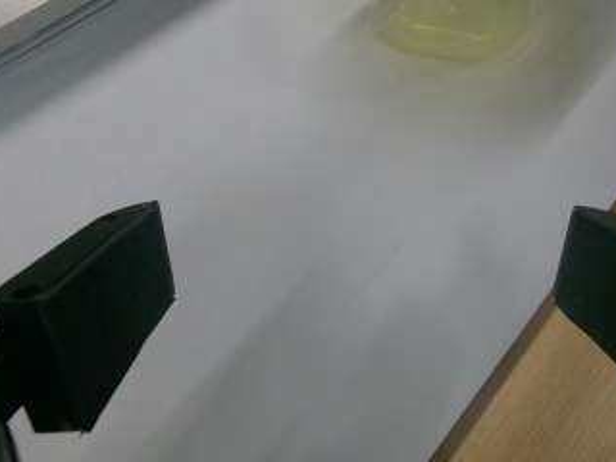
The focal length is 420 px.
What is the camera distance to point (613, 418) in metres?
0.120

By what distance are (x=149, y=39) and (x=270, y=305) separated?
15.5 centimetres

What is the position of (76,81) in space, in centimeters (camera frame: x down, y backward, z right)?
(-6.9, -20.0, -10.7)

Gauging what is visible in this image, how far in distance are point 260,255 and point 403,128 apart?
7.6cm

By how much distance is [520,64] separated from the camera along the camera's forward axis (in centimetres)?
17.4

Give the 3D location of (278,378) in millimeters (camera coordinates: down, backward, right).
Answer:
(43, -123, -9)

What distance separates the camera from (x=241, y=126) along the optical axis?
175mm

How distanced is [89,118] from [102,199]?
46mm

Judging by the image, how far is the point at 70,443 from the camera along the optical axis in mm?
122

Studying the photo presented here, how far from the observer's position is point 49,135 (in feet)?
0.605

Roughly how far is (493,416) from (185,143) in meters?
0.150

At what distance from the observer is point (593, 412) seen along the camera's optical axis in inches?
4.76

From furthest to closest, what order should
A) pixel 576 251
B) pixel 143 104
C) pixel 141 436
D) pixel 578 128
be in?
pixel 143 104, pixel 578 128, pixel 141 436, pixel 576 251

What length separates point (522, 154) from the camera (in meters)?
0.152

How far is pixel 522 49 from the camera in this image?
0.586 feet

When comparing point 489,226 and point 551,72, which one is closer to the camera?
point 489,226

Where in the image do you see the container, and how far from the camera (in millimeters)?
(464, 29), 189 millimeters

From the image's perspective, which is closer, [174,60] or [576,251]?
[576,251]
